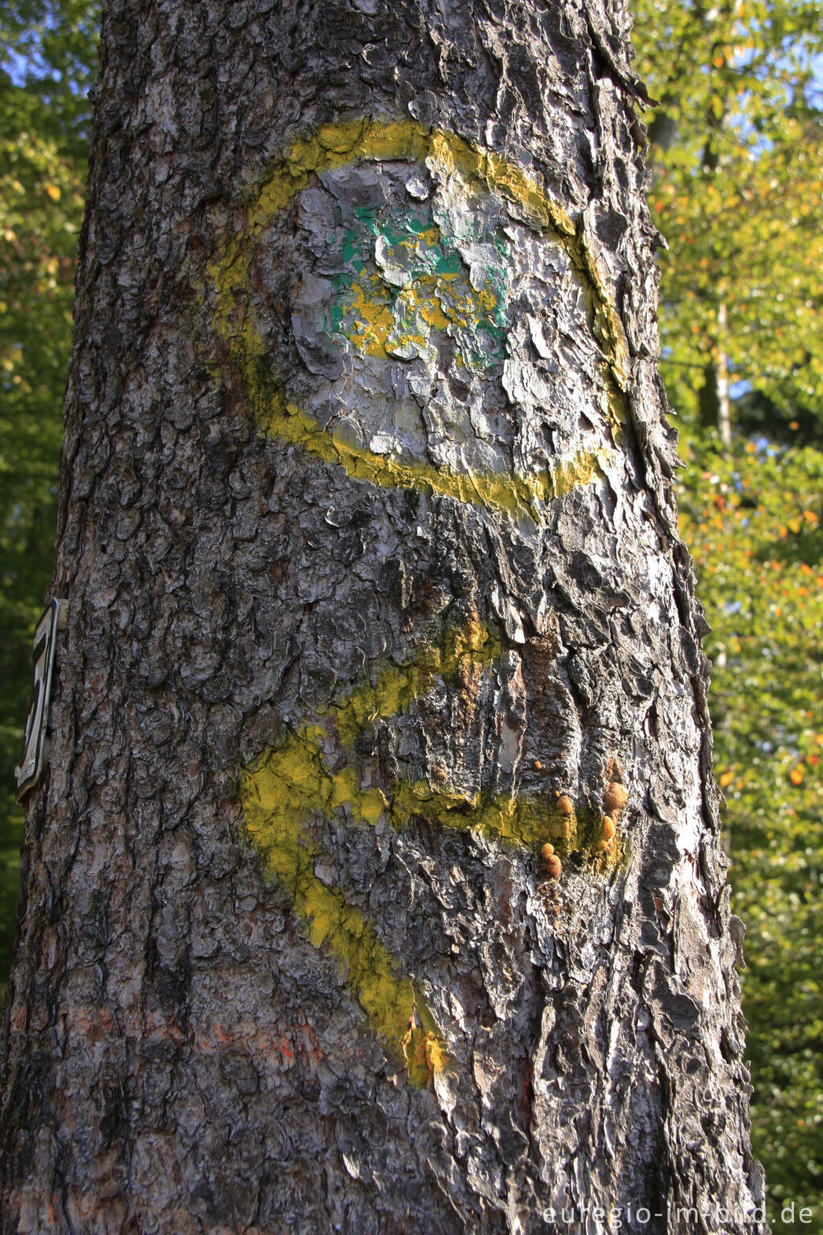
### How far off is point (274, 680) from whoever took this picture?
About 53.6 centimetres from the camera.

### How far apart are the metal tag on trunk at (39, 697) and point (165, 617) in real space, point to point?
Estimated: 10.4 centimetres.

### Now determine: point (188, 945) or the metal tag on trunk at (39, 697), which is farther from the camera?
The metal tag on trunk at (39, 697), I'd say.

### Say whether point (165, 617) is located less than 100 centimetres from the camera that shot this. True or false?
True

